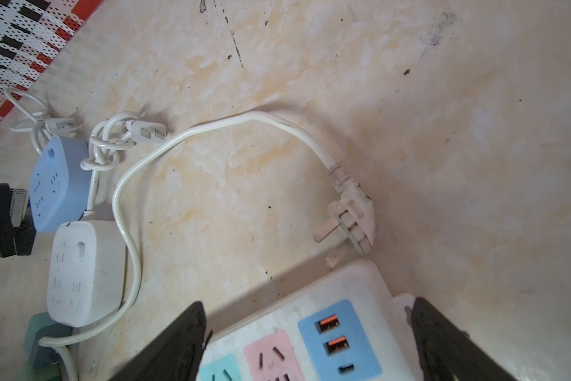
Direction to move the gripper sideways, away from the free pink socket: right.
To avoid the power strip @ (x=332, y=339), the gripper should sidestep left.
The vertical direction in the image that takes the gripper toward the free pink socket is down.
